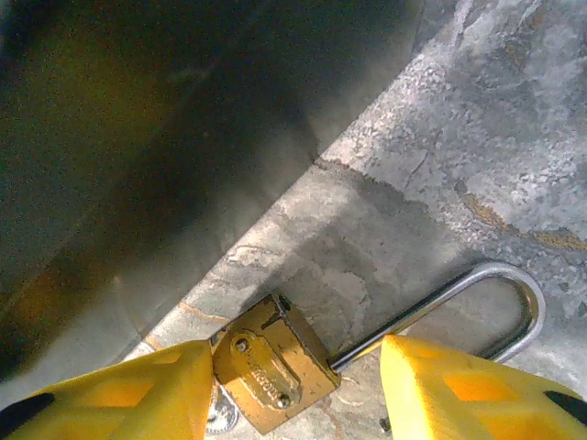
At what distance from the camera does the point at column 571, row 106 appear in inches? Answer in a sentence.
The camera is 3.4 inches from the point at column 571, row 106.
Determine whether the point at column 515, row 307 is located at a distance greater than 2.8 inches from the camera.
Yes.
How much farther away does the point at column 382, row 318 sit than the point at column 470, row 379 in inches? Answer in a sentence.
The gap is 1.0 inches.
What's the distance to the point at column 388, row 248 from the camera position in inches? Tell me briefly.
Estimated at 3.8 inches.
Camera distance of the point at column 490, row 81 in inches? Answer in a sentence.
Its depth is about 3.5 inches.
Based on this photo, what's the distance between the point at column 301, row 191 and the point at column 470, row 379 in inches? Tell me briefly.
~2.4 inches
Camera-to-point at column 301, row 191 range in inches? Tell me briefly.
4.0 inches, roughly.
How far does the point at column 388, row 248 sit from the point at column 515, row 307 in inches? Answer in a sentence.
It comes to 1.4 inches.
